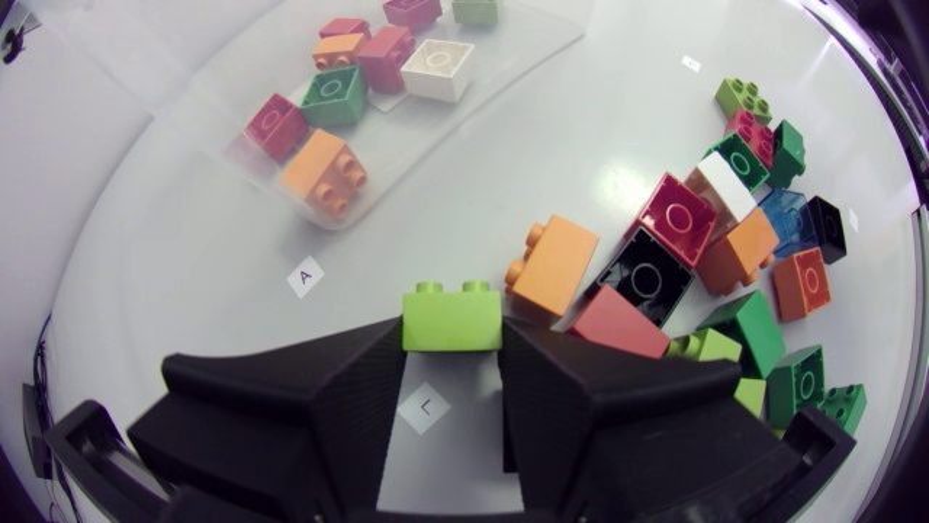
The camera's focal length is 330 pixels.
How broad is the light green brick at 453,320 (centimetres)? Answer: Something like 1.9cm.
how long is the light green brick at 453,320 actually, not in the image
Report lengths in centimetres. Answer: About 3.2cm.
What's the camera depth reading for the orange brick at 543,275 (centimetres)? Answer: Its depth is about 10.3cm.
